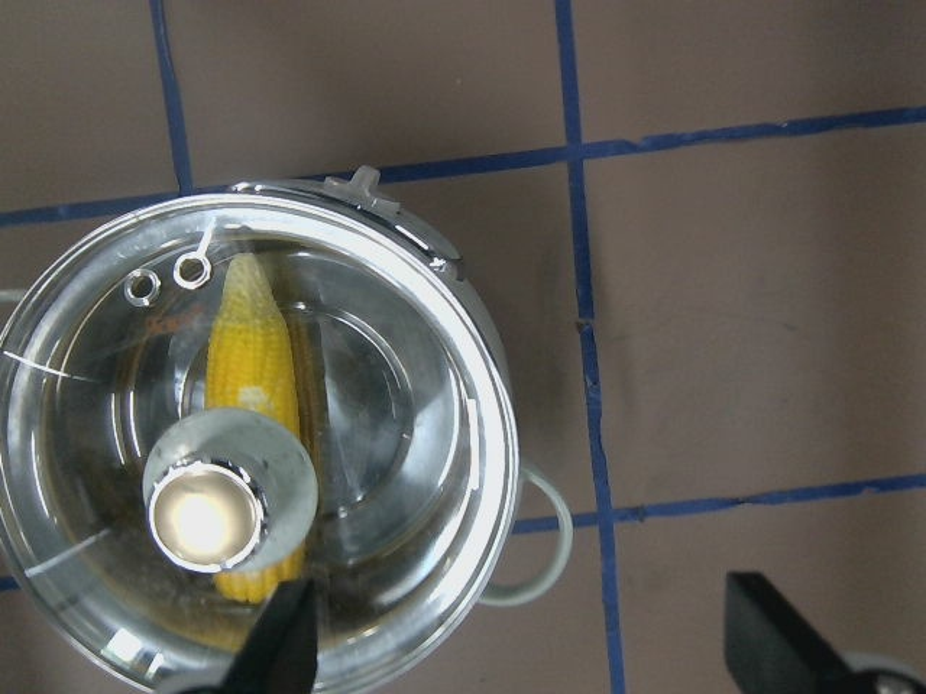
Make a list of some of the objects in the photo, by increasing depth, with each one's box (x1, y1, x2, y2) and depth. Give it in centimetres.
- yellow corn cob: [205, 253, 304, 603], 34.2 cm
- glass pot lid: [0, 184, 518, 691], 38.8 cm

